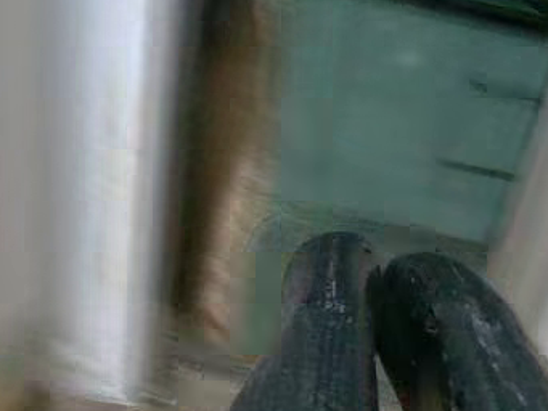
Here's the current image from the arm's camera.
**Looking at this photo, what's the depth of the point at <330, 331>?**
~6.9 centimetres

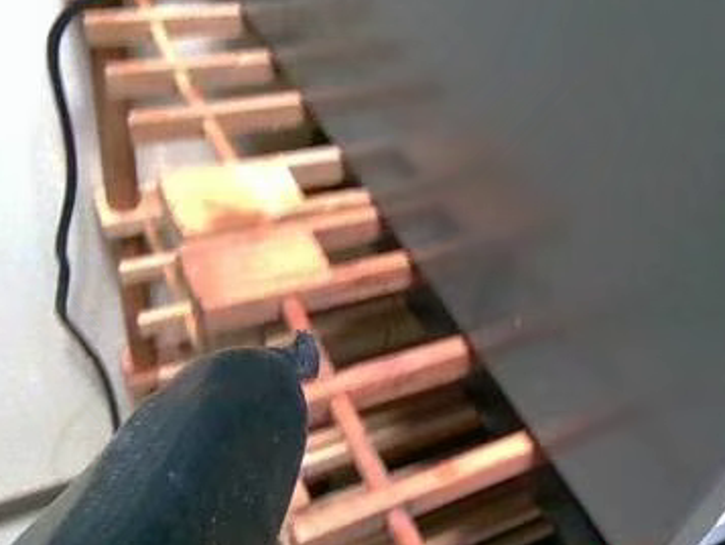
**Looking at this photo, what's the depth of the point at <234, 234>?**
~32.1 centimetres

